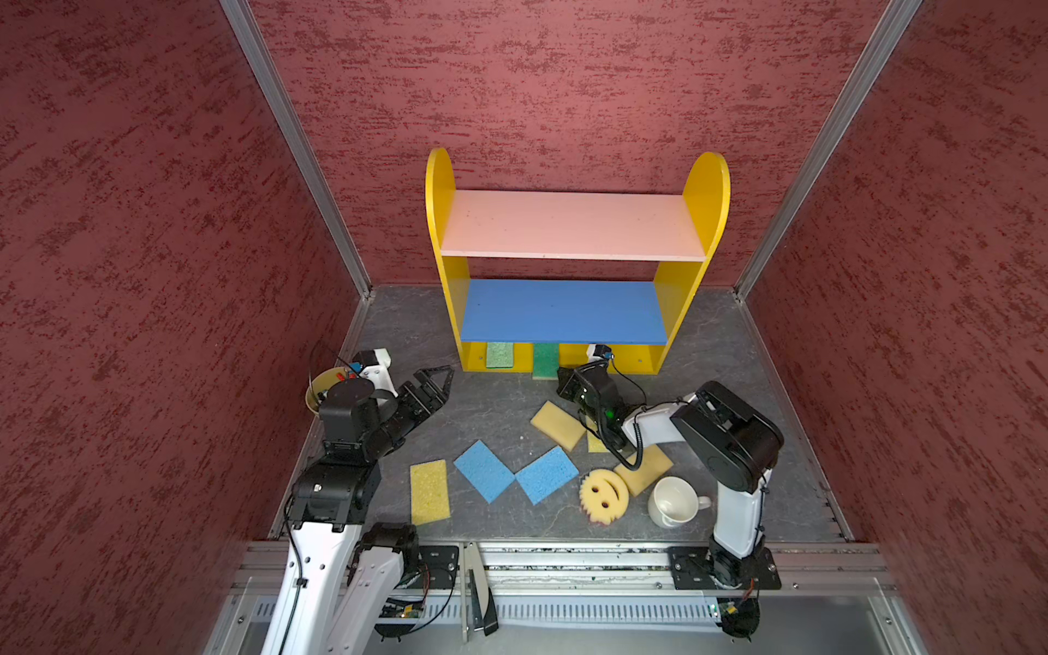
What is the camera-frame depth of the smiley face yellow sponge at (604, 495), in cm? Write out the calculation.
Real span ≈ 10.6 cm
Opposite edges: (578, 495), (630, 495)
Apparent span = 630 − 578 = 52 px
Focal length ≈ 400 px
Distance from the camera = focal length × real span ÷ apparent span = 400 × 10.6 ÷ 52 = 81.5 cm
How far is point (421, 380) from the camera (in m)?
0.614
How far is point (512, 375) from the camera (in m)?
1.030
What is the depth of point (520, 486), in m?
0.846
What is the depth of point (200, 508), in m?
0.658
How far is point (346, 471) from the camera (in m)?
0.478
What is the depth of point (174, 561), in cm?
61.3
